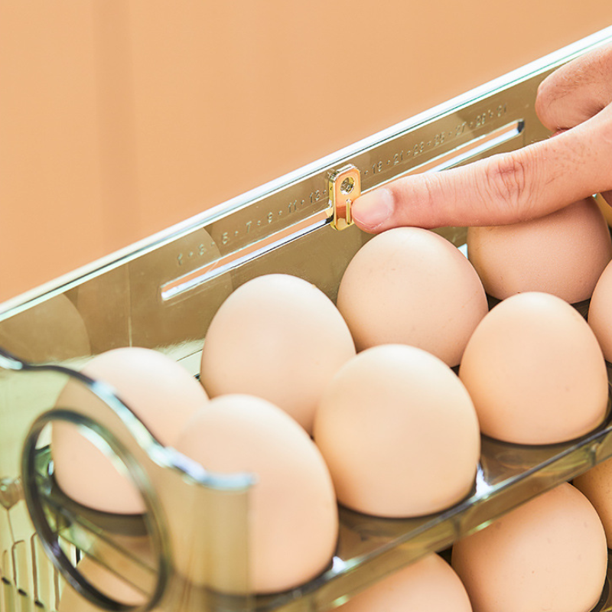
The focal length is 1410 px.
- What's the distance to the egg at [275, 489] from the camera position in m?
- 0.350m or so.
- Give the depth of the point at [607, 441] relative to the camera. [m]
- Roughly 0.407m.
- For the point at [398, 378] and the gold metal slider clip at [343, 194], whose distance to the camera is larger?
- The more distant is the gold metal slider clip at [343, 194].
- The point at [308, 375] further away than the point at [297, 213]? True or false?
- false
- What is the distance between the point at [297, 213] and the gold metal slider clip at [343, 194], measured point to point in m?
- Just about 0.017m.
